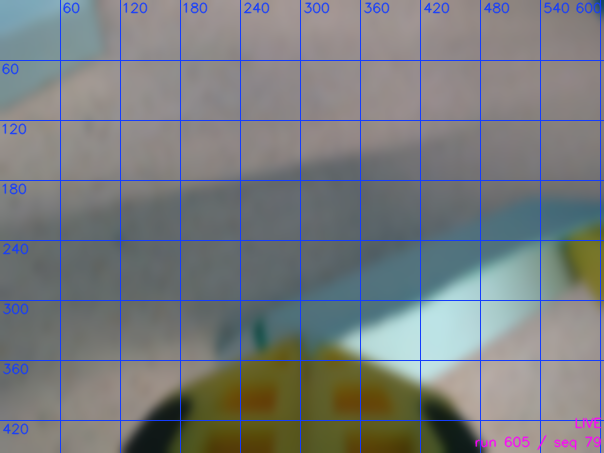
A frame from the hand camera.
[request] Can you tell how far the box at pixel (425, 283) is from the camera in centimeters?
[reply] I'd say 11.6 cm.
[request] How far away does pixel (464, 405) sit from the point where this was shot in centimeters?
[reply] Roughly 24.1 cm.
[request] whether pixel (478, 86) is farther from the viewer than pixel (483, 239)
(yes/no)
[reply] yes
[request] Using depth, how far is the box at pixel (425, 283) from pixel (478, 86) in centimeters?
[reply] Just about 31.3 cm.
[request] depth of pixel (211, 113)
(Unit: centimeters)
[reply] Roughly 24.5 cm from the viewpoint.
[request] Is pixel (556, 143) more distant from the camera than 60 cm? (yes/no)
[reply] no
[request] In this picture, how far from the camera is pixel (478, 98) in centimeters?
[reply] It's about 34.9 cm away.
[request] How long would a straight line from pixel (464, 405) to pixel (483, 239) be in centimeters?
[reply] Close to 15.5 cm.
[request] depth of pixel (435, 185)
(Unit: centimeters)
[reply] Looks like 29.4 cm.
